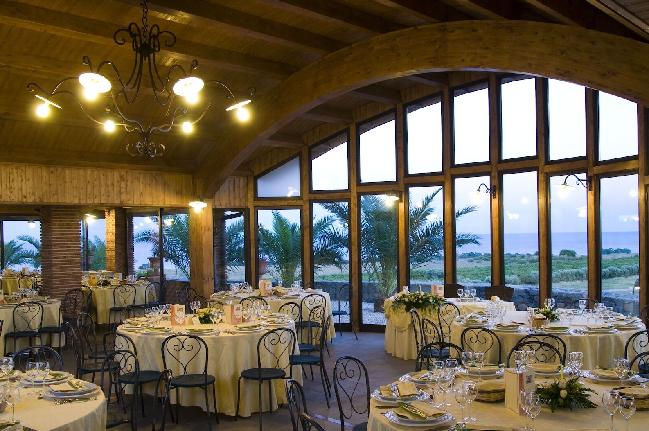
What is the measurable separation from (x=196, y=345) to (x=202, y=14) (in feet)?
12.2

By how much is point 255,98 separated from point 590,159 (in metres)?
5.52

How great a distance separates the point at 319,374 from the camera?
8.12 metres

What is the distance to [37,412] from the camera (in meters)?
3.51

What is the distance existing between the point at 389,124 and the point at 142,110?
15.0 ft

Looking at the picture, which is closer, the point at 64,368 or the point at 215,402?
the point at 215,402

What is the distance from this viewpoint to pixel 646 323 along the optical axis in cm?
741

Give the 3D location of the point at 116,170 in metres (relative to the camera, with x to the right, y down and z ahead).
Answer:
(-3.97, -0.85, 11.13)

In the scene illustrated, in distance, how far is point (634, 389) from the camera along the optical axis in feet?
11.3

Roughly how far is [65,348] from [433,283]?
664 centimetres

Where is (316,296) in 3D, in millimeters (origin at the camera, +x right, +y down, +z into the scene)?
(-141, 1376, 9772)

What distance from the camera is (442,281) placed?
10671 millimetres

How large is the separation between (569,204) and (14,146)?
9124mm

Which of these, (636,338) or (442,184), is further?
(442,184)

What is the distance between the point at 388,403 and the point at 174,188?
923cm

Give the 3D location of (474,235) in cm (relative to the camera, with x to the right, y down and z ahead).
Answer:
(267, 37, 1032)

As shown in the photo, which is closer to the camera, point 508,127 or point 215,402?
point 215,402

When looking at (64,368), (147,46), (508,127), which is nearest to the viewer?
(147,46)

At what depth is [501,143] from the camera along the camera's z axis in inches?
391

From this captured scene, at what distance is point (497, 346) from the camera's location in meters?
6.43

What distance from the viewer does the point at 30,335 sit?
28.3 ft

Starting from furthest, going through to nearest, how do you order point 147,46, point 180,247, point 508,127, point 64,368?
1. point 180,247
2. point 508,127
3. point 64,368
4. point 147,46

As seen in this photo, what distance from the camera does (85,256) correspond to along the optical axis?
15.6 metres
